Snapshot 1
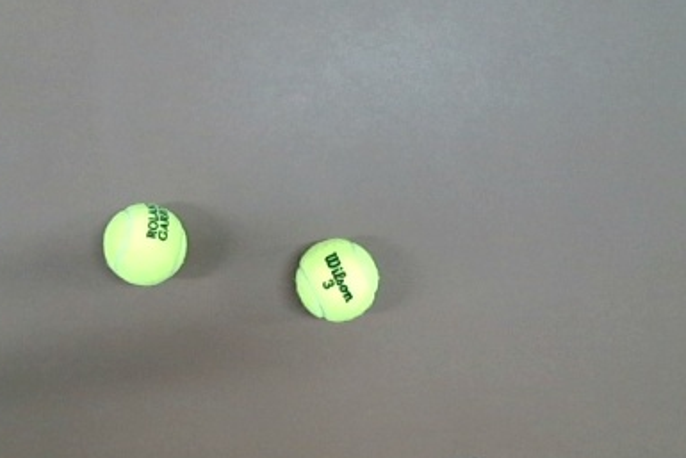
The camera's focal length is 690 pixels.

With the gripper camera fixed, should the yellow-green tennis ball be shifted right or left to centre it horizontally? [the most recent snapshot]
right
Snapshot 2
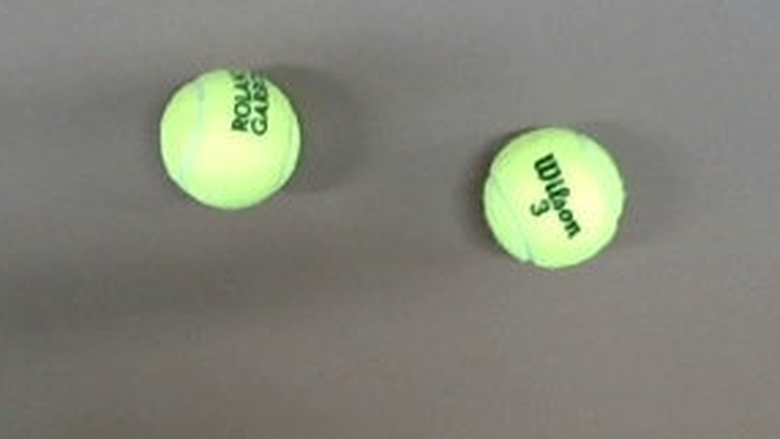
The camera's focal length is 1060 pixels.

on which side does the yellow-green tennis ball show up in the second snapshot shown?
left
